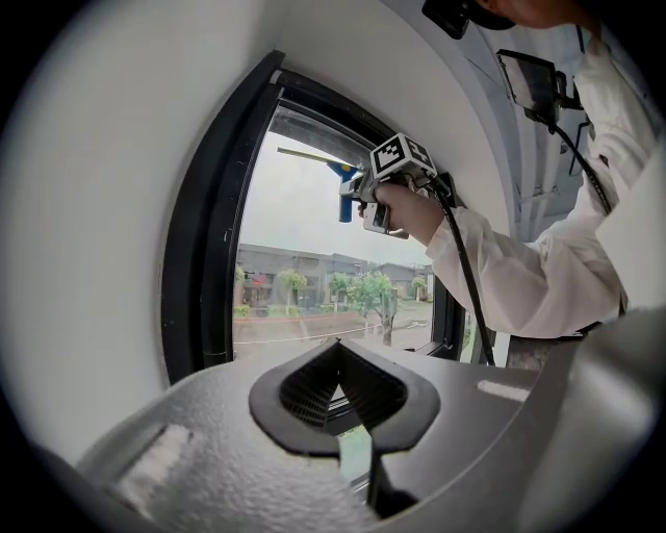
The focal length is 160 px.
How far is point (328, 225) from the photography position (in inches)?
15.91

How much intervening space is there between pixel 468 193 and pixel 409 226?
3.302 feet

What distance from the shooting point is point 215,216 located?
0.182 metres

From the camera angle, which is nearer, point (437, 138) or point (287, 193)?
point (287, 193)

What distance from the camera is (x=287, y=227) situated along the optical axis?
34.6cm

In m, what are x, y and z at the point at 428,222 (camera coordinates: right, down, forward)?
(0.137, -0.060, 0.209)

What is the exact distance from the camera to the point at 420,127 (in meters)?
0.442

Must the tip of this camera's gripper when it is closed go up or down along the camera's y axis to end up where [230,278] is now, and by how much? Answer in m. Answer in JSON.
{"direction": "up", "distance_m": 0.032}

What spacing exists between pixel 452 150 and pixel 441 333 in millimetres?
820

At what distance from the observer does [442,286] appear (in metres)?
0.624

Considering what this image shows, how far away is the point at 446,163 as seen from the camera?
600 millimetres

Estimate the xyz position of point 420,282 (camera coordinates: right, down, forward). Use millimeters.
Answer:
(367, 85, 626)

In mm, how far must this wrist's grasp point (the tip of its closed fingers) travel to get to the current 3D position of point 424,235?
190

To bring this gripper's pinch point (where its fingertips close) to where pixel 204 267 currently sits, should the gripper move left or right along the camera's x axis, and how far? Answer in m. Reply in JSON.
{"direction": "left", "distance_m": 0.181}

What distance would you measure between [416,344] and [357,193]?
0.660 metres

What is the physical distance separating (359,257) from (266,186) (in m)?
0.307

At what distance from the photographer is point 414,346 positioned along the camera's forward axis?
59.0 centimetres

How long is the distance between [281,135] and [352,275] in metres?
0.430

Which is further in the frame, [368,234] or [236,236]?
[368,234]

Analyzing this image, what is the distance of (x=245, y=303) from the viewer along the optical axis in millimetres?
288

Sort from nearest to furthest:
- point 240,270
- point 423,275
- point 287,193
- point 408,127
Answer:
point 240,270, point 287,193, point 408,127, point 423,275

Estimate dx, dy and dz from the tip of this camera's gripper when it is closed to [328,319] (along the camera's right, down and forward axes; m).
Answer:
(-0.026, 0.091, 0.279)

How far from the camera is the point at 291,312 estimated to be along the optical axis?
1.115 feet

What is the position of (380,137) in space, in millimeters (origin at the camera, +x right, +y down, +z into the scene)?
(133, -372, 386)

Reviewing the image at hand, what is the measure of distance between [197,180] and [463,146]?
0.888 meters

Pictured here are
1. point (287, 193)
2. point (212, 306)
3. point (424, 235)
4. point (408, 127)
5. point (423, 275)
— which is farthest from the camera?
point (423, 275)
